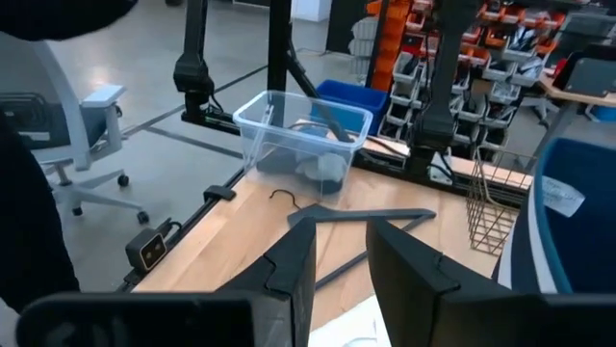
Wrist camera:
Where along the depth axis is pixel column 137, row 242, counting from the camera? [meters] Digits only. 0.45
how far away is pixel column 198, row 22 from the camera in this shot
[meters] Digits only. 0.73
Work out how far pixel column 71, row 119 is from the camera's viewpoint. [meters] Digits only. 1.24
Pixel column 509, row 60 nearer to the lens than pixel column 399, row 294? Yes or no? No.
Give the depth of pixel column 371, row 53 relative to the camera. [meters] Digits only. 2.88
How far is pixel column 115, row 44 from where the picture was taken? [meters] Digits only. 4.34
